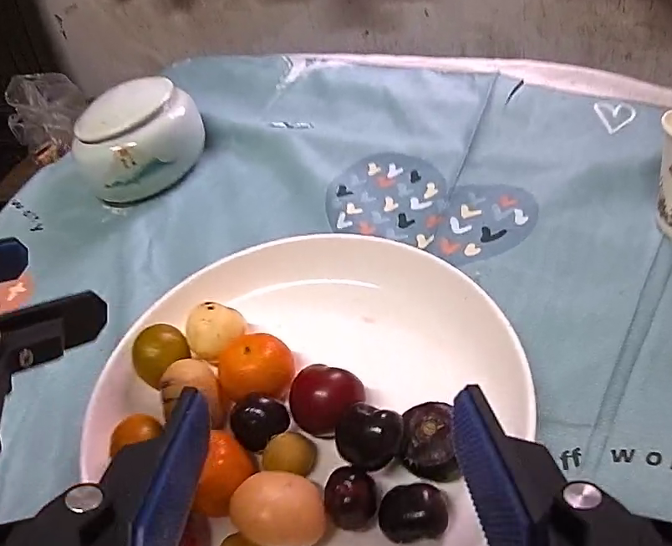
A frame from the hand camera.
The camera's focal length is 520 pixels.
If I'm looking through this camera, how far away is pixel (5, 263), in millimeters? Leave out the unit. 182
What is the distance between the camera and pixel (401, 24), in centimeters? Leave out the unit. 97.3
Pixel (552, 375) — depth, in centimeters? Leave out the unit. 27.7
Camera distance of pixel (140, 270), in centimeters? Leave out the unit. 39.5
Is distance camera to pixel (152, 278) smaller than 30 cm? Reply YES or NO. NO
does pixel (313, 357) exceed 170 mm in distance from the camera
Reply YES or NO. YES
